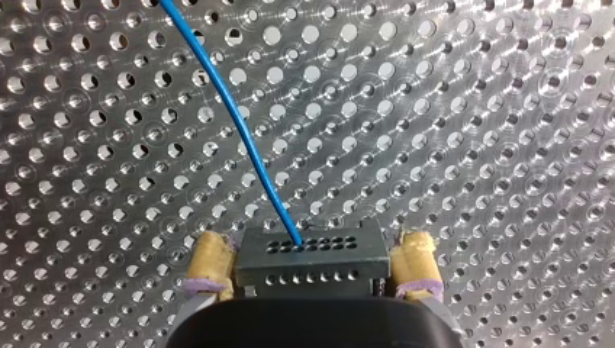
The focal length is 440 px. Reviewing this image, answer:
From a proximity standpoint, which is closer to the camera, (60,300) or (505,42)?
(505,42)

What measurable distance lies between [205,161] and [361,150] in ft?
0.31

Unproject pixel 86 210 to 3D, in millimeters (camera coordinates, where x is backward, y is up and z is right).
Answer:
(-278, -16, -141)

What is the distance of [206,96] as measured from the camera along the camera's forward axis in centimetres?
24.7

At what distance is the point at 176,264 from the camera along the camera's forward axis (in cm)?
28.8

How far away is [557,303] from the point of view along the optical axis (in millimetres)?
315

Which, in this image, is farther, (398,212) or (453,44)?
(398,212)

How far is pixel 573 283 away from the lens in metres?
0.31

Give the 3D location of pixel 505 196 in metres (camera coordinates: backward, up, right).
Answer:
(-0.282, -0.007, 0.126)

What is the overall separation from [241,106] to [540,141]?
18.2 cm

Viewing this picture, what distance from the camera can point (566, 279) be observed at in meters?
0.31

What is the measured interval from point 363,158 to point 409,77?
55 millimetres

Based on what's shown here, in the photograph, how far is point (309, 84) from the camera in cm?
25.0

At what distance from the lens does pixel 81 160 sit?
260 millimetres

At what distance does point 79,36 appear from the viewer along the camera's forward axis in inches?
9.19

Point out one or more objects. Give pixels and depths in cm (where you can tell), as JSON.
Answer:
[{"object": "flat black connector block", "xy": [309, 254]}, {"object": "thin blue cable", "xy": [238, 123]}, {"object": "perforated metal table", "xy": [472, 109], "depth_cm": 26.0}]

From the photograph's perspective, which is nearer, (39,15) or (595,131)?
(39,15)

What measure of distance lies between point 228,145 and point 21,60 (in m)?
0.12
